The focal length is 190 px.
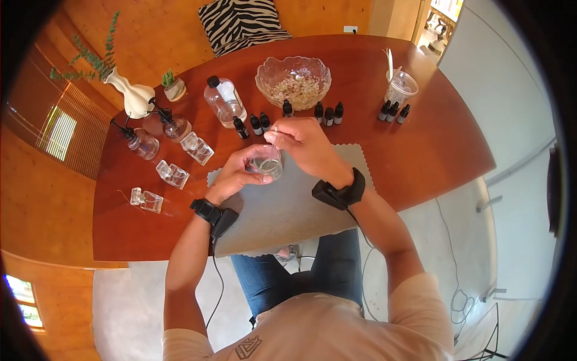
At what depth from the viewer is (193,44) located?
1368mm

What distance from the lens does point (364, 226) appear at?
319 millimetres

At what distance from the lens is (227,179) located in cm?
34.2

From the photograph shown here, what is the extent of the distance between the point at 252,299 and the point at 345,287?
30.2 centimetres

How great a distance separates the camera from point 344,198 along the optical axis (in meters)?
0.283

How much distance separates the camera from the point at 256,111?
47.5 cm

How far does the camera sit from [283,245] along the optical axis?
0.398 m

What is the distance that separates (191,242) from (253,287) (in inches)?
12.34

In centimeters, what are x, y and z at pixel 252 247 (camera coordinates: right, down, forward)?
(-5.8, 12.5, 38.7)

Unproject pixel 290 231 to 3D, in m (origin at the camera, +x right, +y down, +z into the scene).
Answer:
(0.025, 0.086, 0.381)

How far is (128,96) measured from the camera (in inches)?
17.47

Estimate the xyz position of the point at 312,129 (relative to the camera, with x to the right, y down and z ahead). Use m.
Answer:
(0.048, -0.086, 0.249)

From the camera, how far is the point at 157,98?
548 mm

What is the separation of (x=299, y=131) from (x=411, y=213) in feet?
4.299

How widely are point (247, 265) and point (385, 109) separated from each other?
619mm

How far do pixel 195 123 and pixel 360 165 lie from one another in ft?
1.571

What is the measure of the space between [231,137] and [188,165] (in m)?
0.141

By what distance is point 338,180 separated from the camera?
0.888 ft
